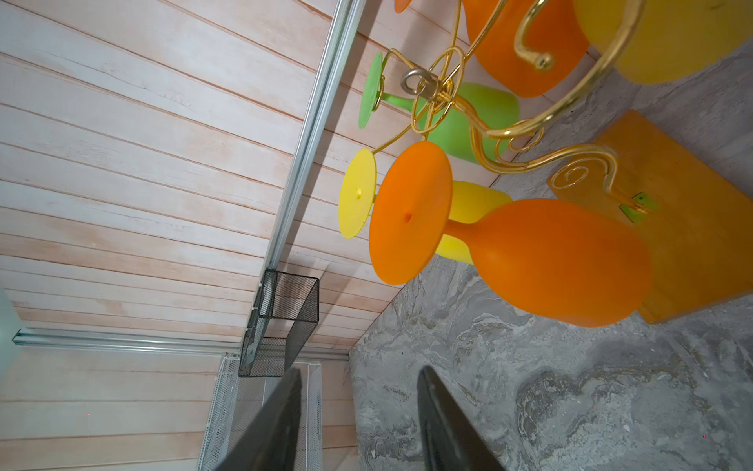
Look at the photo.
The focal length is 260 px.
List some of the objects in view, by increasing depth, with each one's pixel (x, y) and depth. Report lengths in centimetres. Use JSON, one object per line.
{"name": "orange plastic wine glass", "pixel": [411, 207], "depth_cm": 14.6}
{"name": "orange plastic wine glass", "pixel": [563, 261], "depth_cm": 15.2}
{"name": "black wire mesh basket", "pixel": [293, 299], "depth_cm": 77.6}

